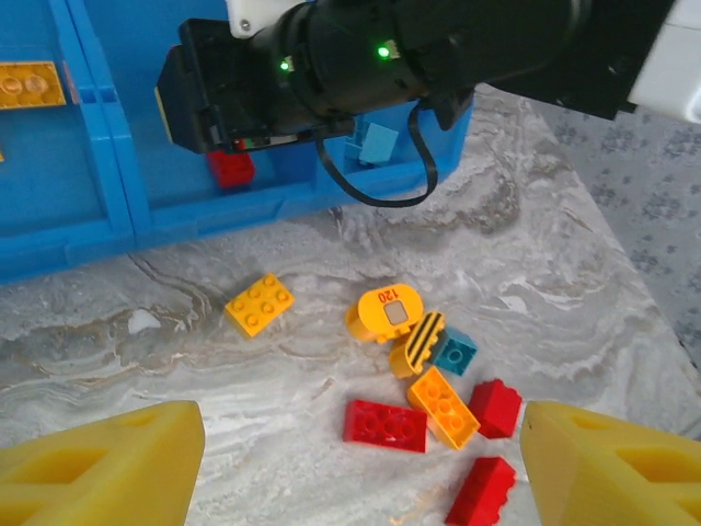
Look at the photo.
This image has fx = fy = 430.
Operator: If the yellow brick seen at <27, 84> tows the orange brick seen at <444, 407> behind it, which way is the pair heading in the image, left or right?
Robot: Left.
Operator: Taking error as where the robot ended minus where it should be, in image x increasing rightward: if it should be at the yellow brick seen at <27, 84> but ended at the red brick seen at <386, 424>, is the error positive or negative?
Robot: Positive.
